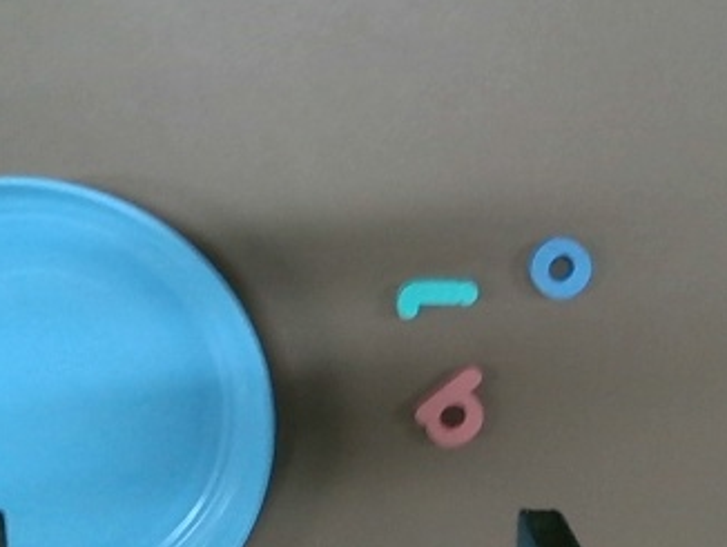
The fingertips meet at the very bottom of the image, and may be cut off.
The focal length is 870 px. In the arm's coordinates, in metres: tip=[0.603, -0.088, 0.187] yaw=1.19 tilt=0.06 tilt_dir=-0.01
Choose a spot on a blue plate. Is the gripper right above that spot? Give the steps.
Blue plate: at (16, 347)
Spot straight below the gripper: (284, 286)
Error right in the image ≈ -0.109 m
Error up in the image ≈ -0.020 m
Image right, in the arm's axes = (cos(yaw), sin(yaw)) = (cos(1.19), sin(1.19)) = (0.372, 0.928)
Image up, in the arm's axes = (-sin(yaw), cos(yaw)) = (-0.928, 0.372)
Move = error right × image right + error up × image up = -0.109 × (0.372, 0.928) + (-0.020) × (-0.928, 0.372) = (-0.022, -0.109) m
Target = tip + move = (0.603, -0.088) + (-0.022, -0.109) = (0.581, -0.197) m
Length of the move = √((-0.022)² + (-0.109)²) = 0.111 m
Lined up (within 0.02 m)? 0.111 ≥ 0.02, so no
